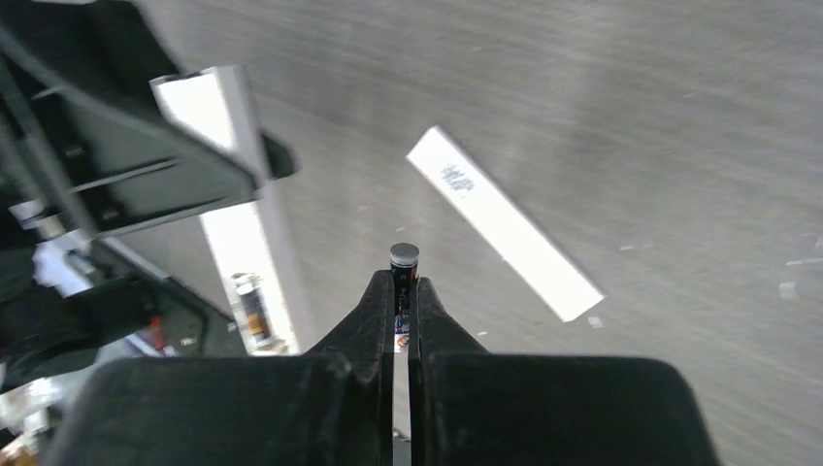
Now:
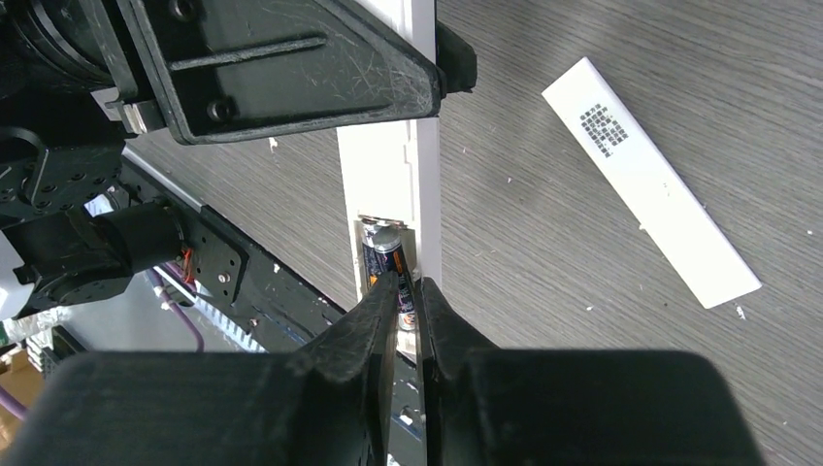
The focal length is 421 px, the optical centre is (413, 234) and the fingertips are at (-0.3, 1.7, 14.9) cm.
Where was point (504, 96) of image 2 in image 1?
[382, 162]
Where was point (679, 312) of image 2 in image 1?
[549, 327]
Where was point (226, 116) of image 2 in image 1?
[117, 217]
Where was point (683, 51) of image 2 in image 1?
[501, 115]
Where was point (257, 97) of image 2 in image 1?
[139, 201]
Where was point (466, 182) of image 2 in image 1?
[368, 234]
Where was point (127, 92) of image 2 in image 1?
[47, 208]
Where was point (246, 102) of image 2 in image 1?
[132, 205]
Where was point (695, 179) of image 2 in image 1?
[535, 213]
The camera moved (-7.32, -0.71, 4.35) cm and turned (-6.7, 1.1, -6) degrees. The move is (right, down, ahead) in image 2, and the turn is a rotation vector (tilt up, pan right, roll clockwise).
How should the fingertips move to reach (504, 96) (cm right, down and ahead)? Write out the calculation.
Match in image 1: (382, 162)
Lens distortion: small
With the camera's turn undone = (382, 162) rotated by (6.7, -1.1, 6) degrees = (383, 107)
Parallax in x = 383 − 504 = -121 px
Pixels from centre = 383 − 413 = -30 px
Depth = (focal length × move right − pixels from centre × move ahead) ÷ parallax = (421 × (-7.32) − (-30) × 4.35) ÷ (-121) = (-3081.72 − (-130.5)) ÷ (-121) = -2951.22 ÷ (-121) = 24.4 cm
Right of the camera = (x − centre x) × depth ÷ focal length = (504 − 413) × 24.4 ÷ 421 = 5.3 cm
Down from the camera = (y − centre y) × depth ÷ focal length = (96 − 234) × 24.4 ÷ 421 = -8.0 cm
Offset = (right, down, depth) − fingertips = (5.3, -8.0, 24.4) − (-0.3, 1.7, 14.9) = (5.6, -9.7, 9.5) cm
Between the fingers? no
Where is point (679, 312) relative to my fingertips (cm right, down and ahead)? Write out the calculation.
Match in image 1: (549, 327)
Lens distortion: small
With the camera's turn undone = (549, 327) rotated by (6.7, -1.1, 6) degrees = (530, 289)
Parallax in x = 530 − 679 = -149 px
Pixels from centre = 530 − 413 = 117 px
Depth = (focal length × move right − pixels from centre × move ahead) ÷ parallax = (421 × (-7.32) − 117 × 4.35) ÷ (-149) = (-3081.72 − 508.95) ÷ (-149) = -3590.67 ÷ (-149) = 24.1 cm
Right of the camera ≈ 15.4 cm
Down from the camera ≈ 4.5 cm
Offset = (right, down, depth) − fingertips = (15.4, 4.5, 24.1) − (-0.3, 1.7, 14.9) = (15.7, 2.8, 9.2) cm
Between the fingers? no
